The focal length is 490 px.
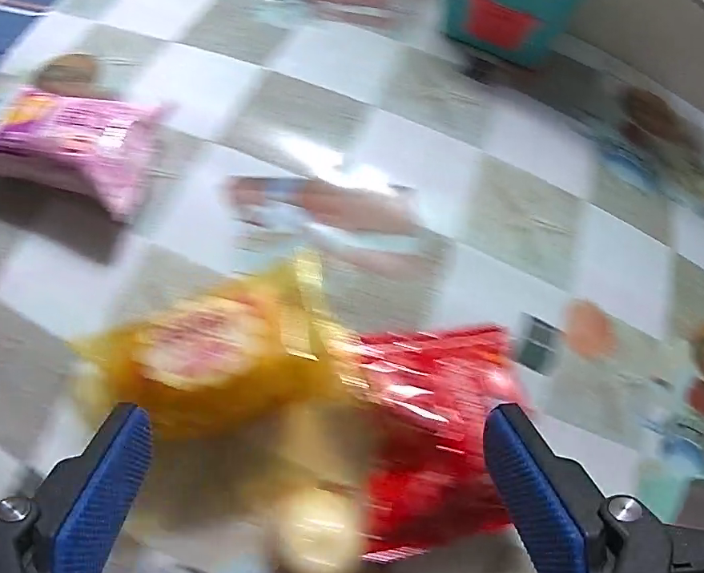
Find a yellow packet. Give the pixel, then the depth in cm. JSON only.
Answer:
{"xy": [205, 361], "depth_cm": 15.9}

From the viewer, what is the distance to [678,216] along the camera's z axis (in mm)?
260

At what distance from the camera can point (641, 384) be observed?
21.9cm

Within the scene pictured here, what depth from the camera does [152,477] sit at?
0.181m

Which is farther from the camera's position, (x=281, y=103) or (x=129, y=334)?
(x=281, y=103)

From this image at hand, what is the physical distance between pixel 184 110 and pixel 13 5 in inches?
8.27

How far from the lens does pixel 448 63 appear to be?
0.911 ft

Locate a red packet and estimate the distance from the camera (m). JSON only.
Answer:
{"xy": [437, 409], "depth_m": 0.168}

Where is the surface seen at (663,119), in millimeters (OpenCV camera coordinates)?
(227, -118, 288)

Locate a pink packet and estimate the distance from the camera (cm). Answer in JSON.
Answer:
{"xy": [69, 145], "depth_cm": 19.0}

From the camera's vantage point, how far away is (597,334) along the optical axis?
0.226 m

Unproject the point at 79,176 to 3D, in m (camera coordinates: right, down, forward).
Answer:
(-0.121, -0.049, 0.192)

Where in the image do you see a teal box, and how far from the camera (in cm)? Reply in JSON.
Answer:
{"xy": [509, 1], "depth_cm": 23.6}

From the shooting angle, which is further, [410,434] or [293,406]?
[293,406]

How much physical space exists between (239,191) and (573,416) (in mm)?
192

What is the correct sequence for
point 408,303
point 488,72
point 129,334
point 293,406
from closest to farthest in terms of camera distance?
point 129,334, point 293,406, point 408,303, point 488,72

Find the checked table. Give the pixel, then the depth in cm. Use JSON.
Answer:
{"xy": [517, 209], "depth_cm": 24.5}

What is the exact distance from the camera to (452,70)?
276mm

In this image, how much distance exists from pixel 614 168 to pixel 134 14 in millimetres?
323

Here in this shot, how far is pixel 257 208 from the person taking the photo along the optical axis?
227 mm

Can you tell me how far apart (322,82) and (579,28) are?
0.206 metres

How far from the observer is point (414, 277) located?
0.225m
